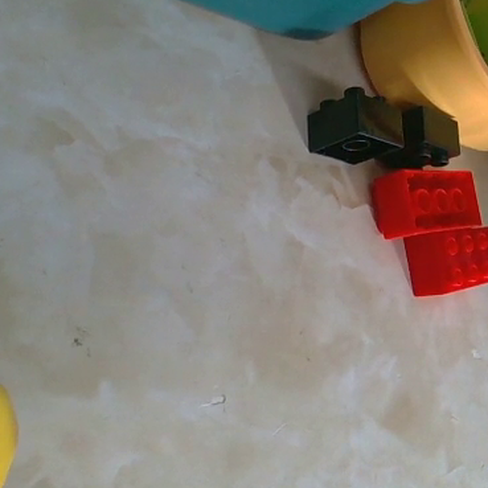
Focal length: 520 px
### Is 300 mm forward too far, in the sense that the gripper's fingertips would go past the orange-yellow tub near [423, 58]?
Yes

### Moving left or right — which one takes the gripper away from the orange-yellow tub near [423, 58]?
left

